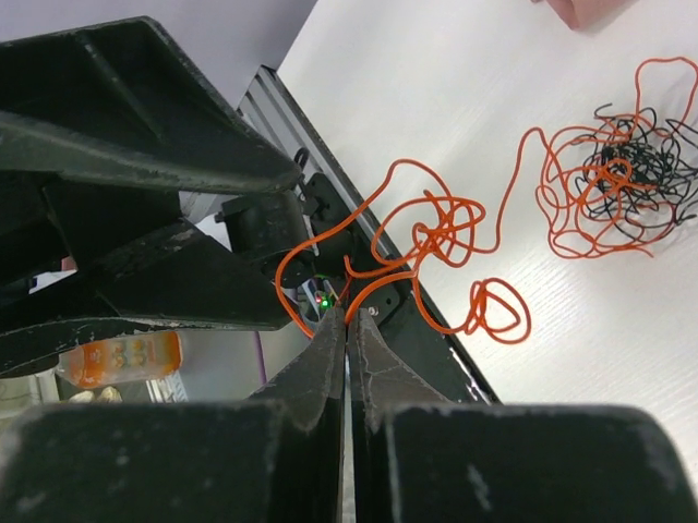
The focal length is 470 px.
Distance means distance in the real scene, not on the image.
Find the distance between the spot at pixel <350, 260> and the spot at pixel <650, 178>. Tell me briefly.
Roughly 28.1 centimeters.
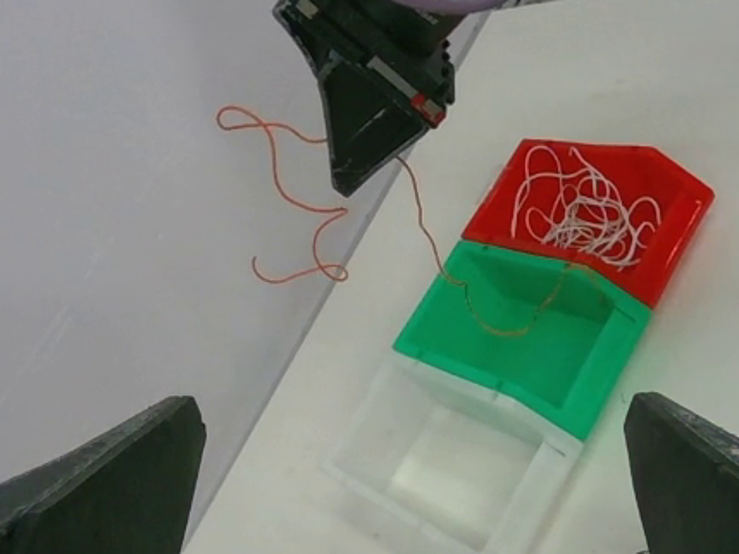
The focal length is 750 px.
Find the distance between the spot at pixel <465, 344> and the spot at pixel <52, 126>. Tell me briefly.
Roughly 41.8 centimeters.
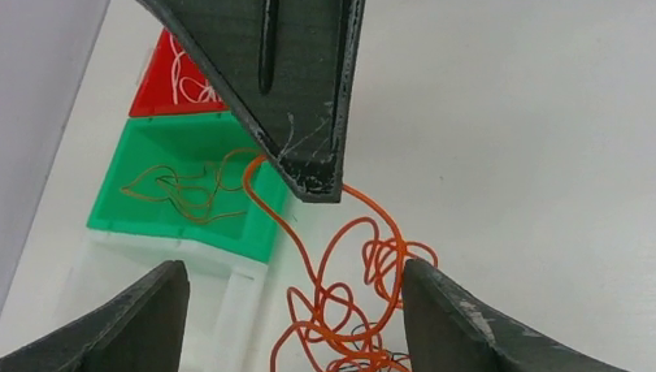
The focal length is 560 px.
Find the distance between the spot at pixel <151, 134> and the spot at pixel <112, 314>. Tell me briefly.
Roughly 48.4 centimeters.
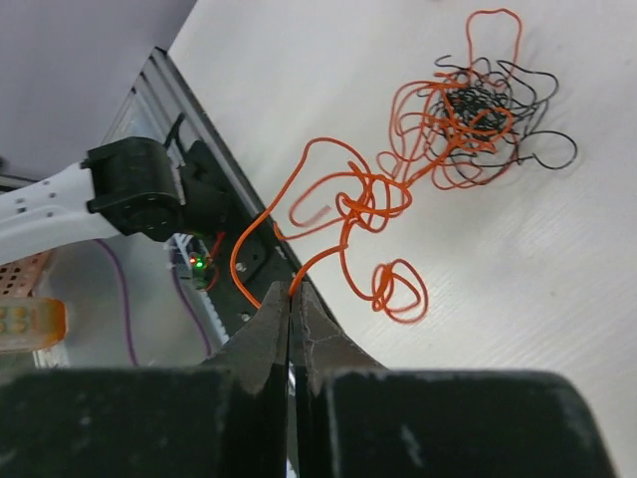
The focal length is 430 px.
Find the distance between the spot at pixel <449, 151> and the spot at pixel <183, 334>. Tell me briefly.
Roughly 37.0 centimeters.
